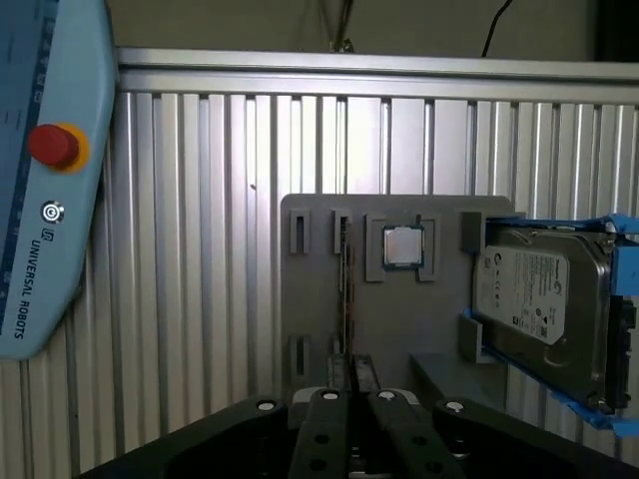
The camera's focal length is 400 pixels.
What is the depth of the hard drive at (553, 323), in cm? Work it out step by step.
Real span: about 10.5 cm
Edge pixels: (552, 388), (556, 223)
Span in the image = sqrt((556 - 552)^2 + (388 - 223)^2) = 165 px
Distance from the camera = focal length * real span / span in the image = 400 * 10.5 / 165 = 25.5 cm
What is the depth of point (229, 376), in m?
0.35
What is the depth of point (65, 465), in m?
0.35
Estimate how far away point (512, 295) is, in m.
0.29
